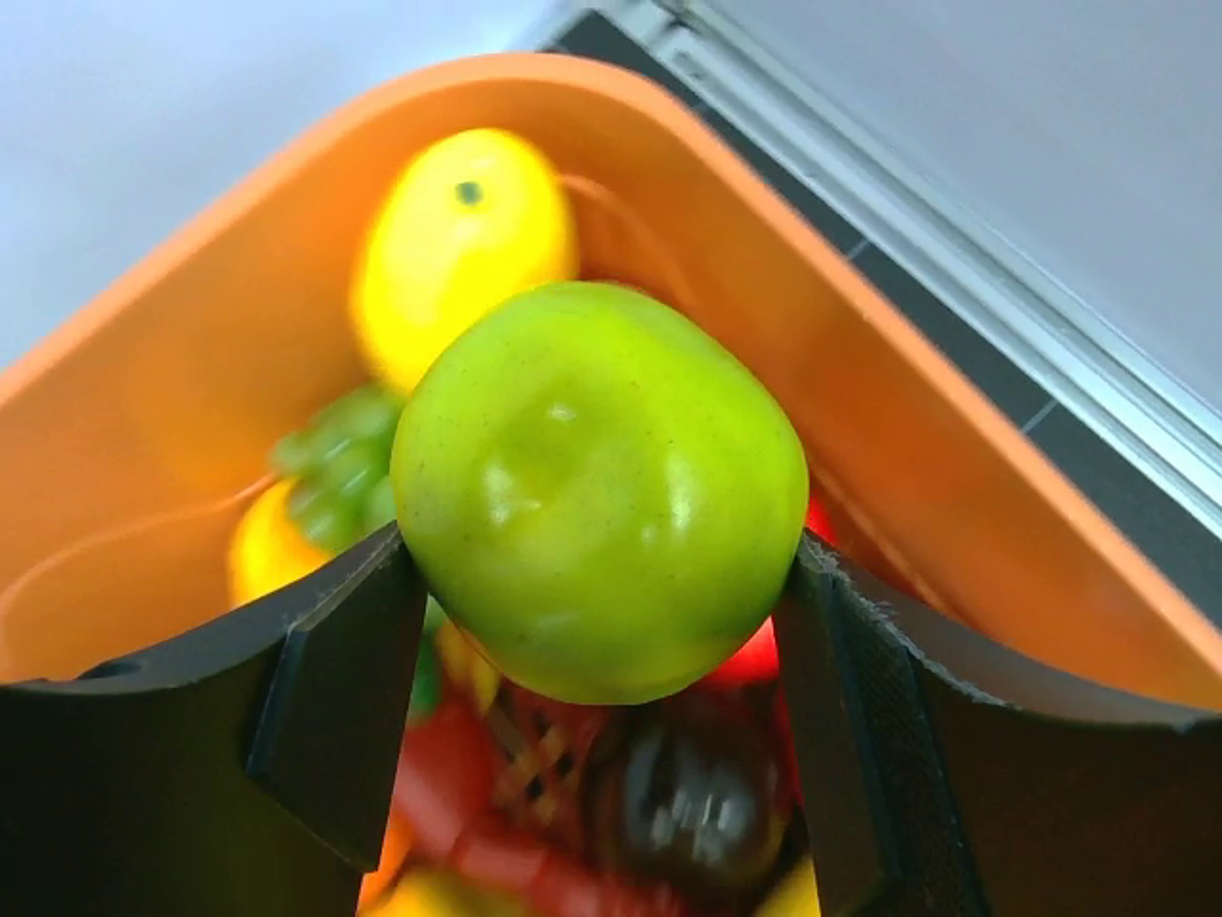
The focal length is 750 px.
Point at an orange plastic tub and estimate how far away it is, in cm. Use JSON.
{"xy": [174, 383], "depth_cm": 22.0}
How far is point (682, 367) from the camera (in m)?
0.116
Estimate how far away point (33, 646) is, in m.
0.228
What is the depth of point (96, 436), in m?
0.215
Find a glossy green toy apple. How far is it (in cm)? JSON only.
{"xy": [596, 488], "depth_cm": 10.8}
